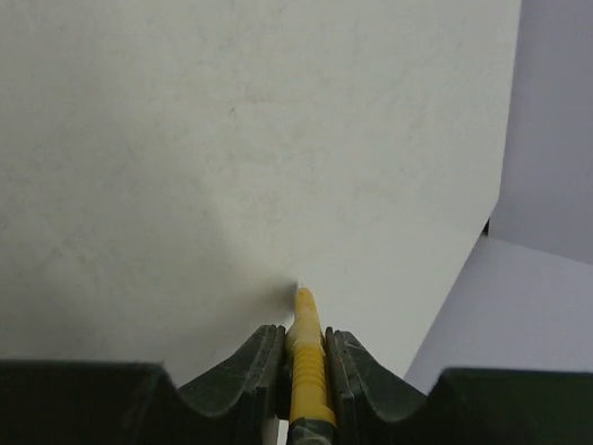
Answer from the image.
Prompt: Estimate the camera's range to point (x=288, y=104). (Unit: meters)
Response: 0.151 m.

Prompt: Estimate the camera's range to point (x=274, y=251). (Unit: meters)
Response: 0.169 m.

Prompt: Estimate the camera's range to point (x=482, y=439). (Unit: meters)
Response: 0.037 m.

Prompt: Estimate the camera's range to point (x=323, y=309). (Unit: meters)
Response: 0.216 m.

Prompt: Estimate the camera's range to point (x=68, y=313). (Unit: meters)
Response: 0.107 m.

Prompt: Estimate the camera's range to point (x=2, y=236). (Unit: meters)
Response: 0.090 m.

